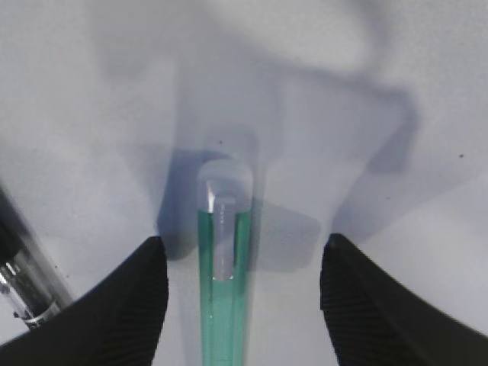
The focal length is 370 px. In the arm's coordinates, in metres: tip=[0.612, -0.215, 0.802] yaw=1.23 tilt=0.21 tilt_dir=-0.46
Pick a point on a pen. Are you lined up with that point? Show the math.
Pen: at (224, 178)
Going straight down, the gripper lands at: (241, 247)
Gap right in the image ≈ -0.004 m
Gap up in the image ≈ 0.030 m
Image right, in the arm's axes = (cos(yaw), sin(yaw)) = (cos(1.23), sin(1.23)) = (0.334, 0.942)
Image up, in the arm's axes = (-sin(yaw), cos(yaw)) = (-0.942, 0.334)
Move = gap right * image right + gap up * image up = -0.004 * (0.334, 0.942) + 0.030 * (-0.942, 0.334) = (-0.030, 0.006) m
New position = tip + move = (0.612, -0.215) + (-0.030, 0.006) = (0.582, -0.209) m
Length of the move = sqrt((-0.030)^2 + 0.006^2) = 0.031 m
Lined up (within 0.02 m)? 0.031 >= 0.02, so no
